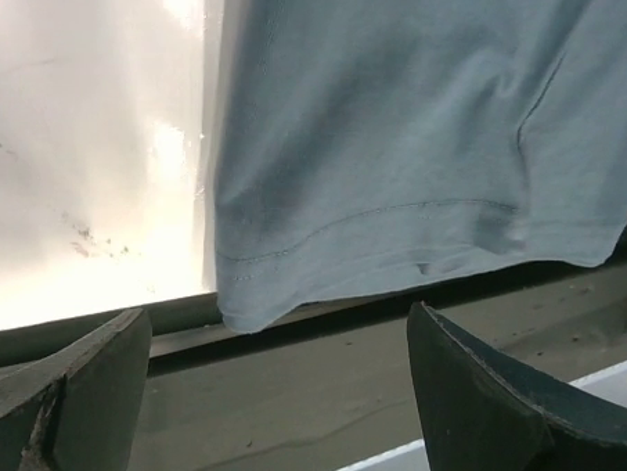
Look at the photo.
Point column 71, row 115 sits 5 inches from the camera.
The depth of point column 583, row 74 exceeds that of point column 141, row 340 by 4 inches.
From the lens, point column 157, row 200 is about 6 inches away.
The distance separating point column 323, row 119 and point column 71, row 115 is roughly 3 inches.
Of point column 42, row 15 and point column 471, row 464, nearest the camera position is point column 471, row 464.
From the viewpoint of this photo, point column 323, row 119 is 7 inches away.
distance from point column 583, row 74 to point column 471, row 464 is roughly 7 inches
